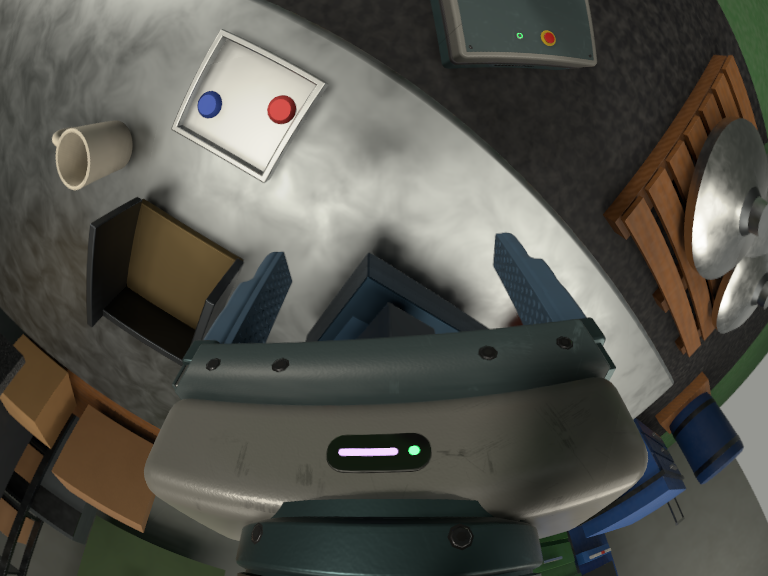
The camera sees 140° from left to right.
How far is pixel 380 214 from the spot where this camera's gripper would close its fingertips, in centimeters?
15.8

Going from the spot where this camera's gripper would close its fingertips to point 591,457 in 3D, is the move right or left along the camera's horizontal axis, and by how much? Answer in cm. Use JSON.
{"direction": "right", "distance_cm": 3.5}

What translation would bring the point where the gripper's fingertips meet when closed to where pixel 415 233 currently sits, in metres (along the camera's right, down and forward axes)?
(0.030, -0.041, 0.158)

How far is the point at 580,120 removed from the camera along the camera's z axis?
0.92 metres

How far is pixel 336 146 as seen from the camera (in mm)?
271

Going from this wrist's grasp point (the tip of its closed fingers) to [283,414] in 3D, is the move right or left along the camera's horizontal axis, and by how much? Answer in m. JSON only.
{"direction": "left", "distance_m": 0.024}

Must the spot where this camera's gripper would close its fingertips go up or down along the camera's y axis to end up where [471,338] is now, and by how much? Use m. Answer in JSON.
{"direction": "down", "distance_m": 0.029}

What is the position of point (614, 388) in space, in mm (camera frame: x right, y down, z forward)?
(51, 22, 54)

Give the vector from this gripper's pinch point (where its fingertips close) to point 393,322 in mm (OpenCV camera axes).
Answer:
(4, 42, 67)

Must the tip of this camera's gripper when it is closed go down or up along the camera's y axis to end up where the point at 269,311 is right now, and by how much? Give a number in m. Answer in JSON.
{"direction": "down", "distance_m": 0.027}

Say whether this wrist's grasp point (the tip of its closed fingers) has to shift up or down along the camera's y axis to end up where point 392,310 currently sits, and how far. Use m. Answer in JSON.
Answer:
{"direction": "down", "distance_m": 0.034}

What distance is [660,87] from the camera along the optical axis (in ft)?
2.57

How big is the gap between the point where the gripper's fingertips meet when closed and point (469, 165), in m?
0.18

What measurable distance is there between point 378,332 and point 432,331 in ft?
0.17

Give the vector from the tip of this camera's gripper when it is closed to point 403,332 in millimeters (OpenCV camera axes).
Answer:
(11, 49, 65)

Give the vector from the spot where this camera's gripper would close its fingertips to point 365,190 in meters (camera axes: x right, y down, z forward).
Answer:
(-0.021, -0.079, 0.133)

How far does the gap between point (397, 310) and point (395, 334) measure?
3.3 centimetres

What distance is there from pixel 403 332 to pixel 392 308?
0.03 metres

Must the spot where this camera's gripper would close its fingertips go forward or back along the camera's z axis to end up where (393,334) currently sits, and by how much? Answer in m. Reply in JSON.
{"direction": "forward", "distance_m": 0.055}

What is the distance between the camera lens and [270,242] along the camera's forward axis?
321 mm
